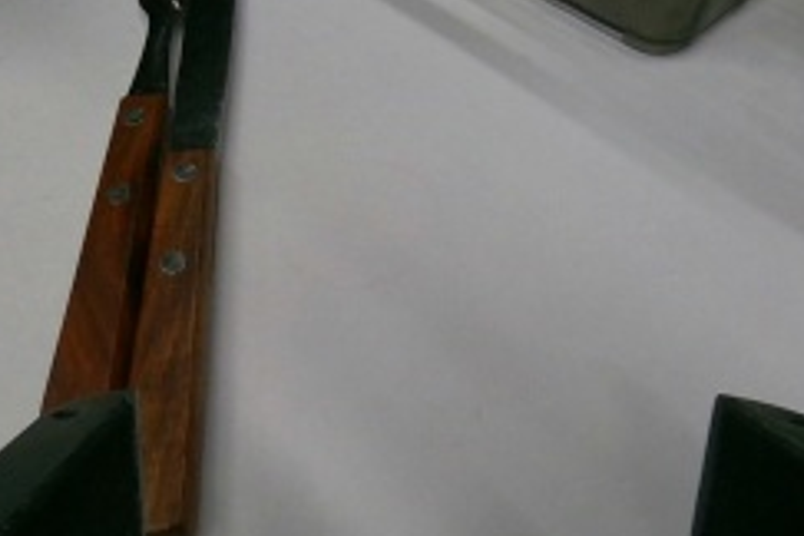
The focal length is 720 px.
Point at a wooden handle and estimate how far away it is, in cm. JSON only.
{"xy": [90, 362], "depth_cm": 14.3}
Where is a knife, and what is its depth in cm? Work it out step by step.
Position in the image: (134, 325)
Edge pixels: (85, 253), (213, 262)
Size in pixels = √((213 − 85)² + (262 − 253)²) = 128 px
Real size ≈ 2.9 cm
Distance = focal length × real size / size in pixels = 720 × 2.9 / 128 = 16.3 cm
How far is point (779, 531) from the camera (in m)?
0.081
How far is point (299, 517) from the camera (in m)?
0.133
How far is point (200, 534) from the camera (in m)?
0.134
